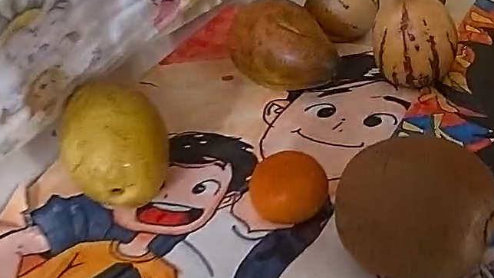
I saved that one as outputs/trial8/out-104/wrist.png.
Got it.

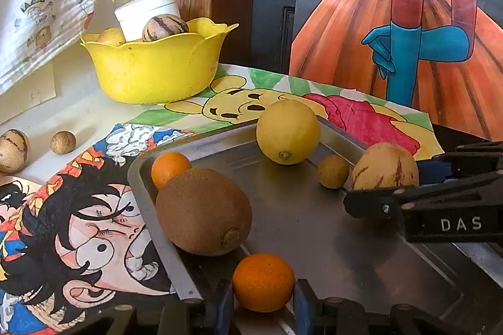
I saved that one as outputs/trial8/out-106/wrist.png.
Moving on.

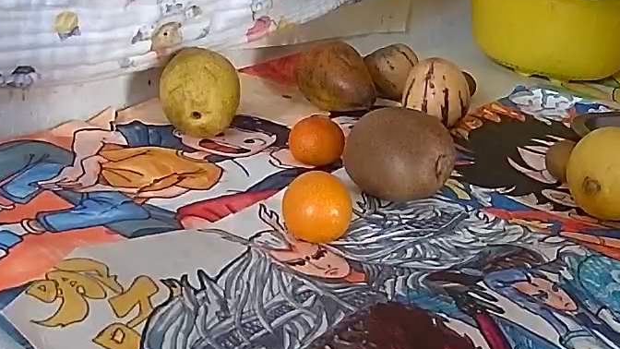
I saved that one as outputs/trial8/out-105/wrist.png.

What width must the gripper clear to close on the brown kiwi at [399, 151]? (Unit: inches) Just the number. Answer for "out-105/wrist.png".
2.4
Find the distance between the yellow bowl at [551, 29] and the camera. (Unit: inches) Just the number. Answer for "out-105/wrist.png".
25.0
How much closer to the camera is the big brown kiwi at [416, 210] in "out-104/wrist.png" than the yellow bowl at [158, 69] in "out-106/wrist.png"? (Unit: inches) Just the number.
5.5
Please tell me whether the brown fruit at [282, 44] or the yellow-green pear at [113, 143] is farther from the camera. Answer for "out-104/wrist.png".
brown fruit
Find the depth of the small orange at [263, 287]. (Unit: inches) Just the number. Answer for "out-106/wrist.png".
5.8
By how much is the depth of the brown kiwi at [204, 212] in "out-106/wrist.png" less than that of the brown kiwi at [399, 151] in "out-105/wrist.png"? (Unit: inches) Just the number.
7.4
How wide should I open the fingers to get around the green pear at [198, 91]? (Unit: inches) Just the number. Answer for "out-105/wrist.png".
2.1
